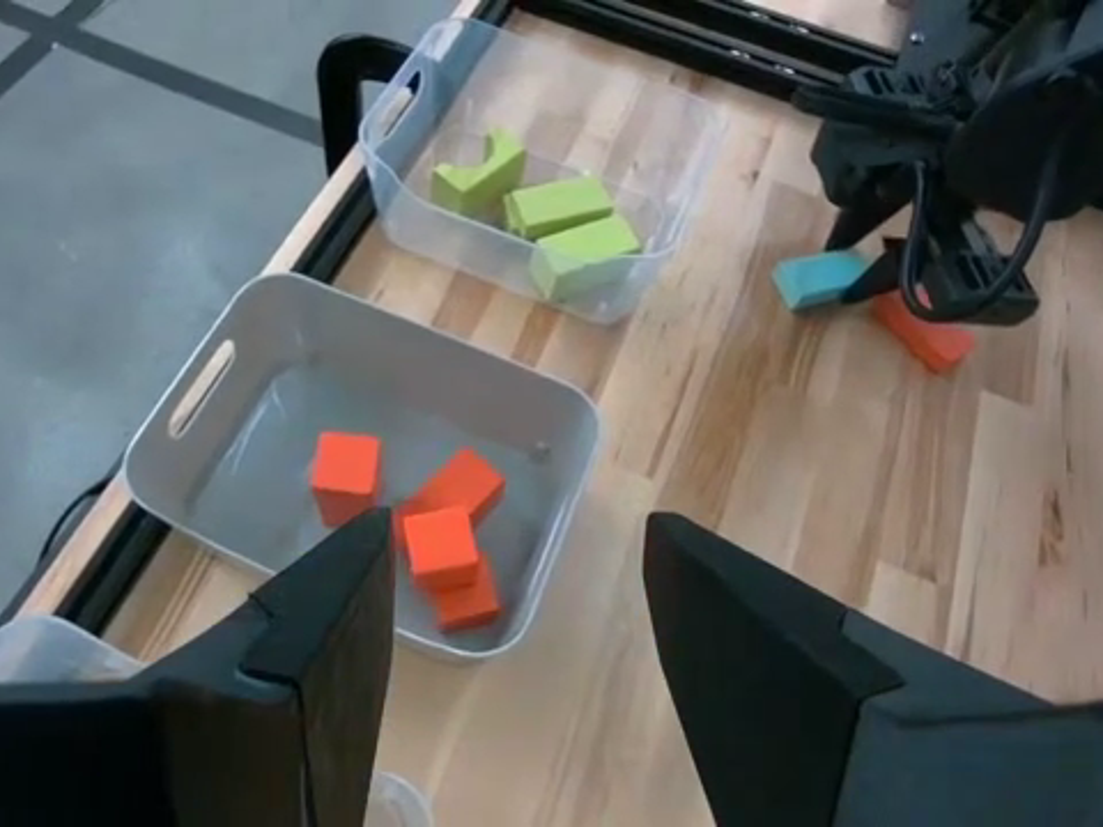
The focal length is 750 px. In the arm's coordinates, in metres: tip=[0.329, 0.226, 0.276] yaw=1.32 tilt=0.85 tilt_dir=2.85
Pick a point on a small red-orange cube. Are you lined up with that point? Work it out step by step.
Small red-orange cube: at (348, 451)
Going straight down, the gripper lands at: (472, 740)
Gap right in the picture ≈ -0.062 m
Gap up in the picture ≈ 0.121 m
Picture right, in the arm's axes = (cos(yaw), sin(yaw)) = (cos(1.32), sin(1.32)) = (0.248, 0.969)
Picture up, in the arm's axes = (-sin(yaw), cos(yaw)) = (-0.969, 0.248)
Move = gap right × picture right + gap up × picture up = -0.062 × (0.248, 0.969) + 0.121 × (-0.969, 0.248) = (-0.133, -0.030) m
Target = tip + move = (0.329, 0.226) + (-0.133, -0.030) = (0.196, 0.196) m
Distance to move = √((-0.133)² + (-0.030)²) = 0.136 m
Lined up (within 0.02 m)? 0.136 ≥ 0.02, so no
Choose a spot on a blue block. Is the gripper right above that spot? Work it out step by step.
Blue block: at (814, 279)
Going straight down, the gripper lands at: (472, 740)
Gap right in the picture ≈ 0.221 m
Gap up in the picture ≈ 0.274 m
Picture right, in the arm's axes = (cos(yaw), sin(yaw)) = (cos(1.32), sin(1.32)) = (0.248, 0.969)
Picture up, in the arm's axes = (-sin(yaw), cos(yaw)) = (-0.969, 0.248)
Move = gap right × picture right + gap up × picture up = 0.221 × (0.248, 0.969) + 0.274 × (-0.969, 0.248) = (-0.211, 0.282) m
Target = tip + move = (0.329, 0.226) + (-0.211, 0.282) = (0.118, 0.508) m
Distance to move = √((-0.211)² + 0.282²) = 0.352 m
Lined up (within 0.02 m)? 0.352 ≥ 0.02, so no
